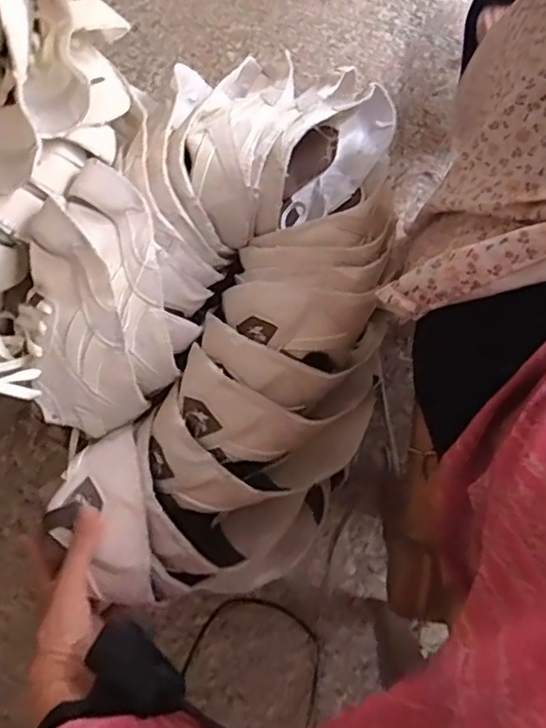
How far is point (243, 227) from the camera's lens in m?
0.545

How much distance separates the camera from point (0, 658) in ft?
2.732

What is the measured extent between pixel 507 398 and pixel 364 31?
70.5 cm

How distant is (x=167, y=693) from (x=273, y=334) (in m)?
0.254

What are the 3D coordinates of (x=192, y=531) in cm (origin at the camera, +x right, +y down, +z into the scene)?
(-6.5, 13.1, 56.1)

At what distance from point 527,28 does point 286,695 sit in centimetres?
78.4

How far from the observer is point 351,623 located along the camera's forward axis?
2.613 feet

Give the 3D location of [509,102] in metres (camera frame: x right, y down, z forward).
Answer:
(0.170, -0.187, 0.364)

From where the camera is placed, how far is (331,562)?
2.634 feet

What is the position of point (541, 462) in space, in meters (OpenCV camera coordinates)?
(0.112, 0.036, 0.244)

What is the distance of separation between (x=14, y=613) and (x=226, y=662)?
0.274 m

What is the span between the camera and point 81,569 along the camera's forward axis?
0.522 m

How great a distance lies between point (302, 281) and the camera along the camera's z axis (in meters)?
0.519

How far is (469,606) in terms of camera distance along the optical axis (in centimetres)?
25.6

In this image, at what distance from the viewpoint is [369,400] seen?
0.598 m

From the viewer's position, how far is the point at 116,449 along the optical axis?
1.834 ft

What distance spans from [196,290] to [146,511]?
0.190 metres
